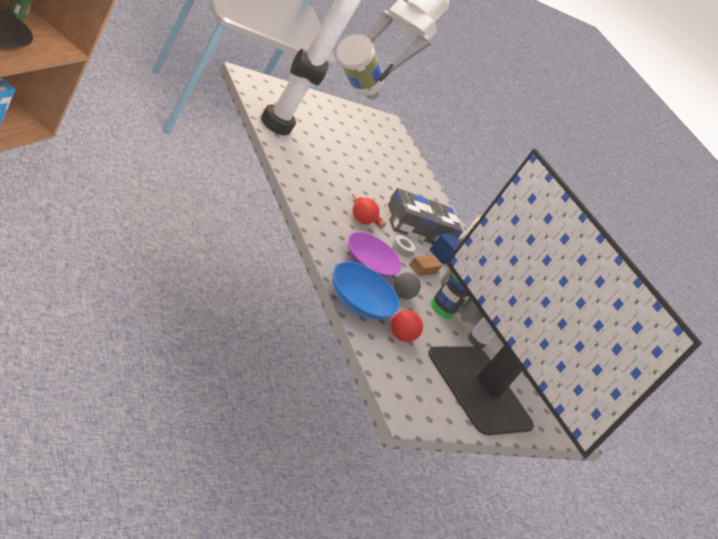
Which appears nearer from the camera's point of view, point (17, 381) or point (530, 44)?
point (17, 381)

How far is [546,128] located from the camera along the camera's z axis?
5.405 metres

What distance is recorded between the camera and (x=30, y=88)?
9.541 ft

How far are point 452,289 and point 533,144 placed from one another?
10.477 ft

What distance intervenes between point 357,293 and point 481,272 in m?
0.252

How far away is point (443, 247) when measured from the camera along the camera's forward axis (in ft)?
7.476

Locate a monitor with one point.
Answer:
[557, 315]

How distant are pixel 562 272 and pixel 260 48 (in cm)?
266.9

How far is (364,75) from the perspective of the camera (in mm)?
1872

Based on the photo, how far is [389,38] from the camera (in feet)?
16.906

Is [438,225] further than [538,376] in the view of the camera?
Yes

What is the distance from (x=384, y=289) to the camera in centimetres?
202.2

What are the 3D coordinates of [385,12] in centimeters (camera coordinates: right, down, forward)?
(5.2, -50.6, 195.1)

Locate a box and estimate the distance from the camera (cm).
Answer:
(421,216), 227.1 cm

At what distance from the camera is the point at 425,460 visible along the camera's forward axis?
2736mm

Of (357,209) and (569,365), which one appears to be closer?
(569,365)

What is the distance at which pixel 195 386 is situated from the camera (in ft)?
8.110

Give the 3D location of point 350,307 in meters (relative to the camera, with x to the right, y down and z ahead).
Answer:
(-0.016, 0.074, 1.912)

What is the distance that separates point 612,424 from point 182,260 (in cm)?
146.9
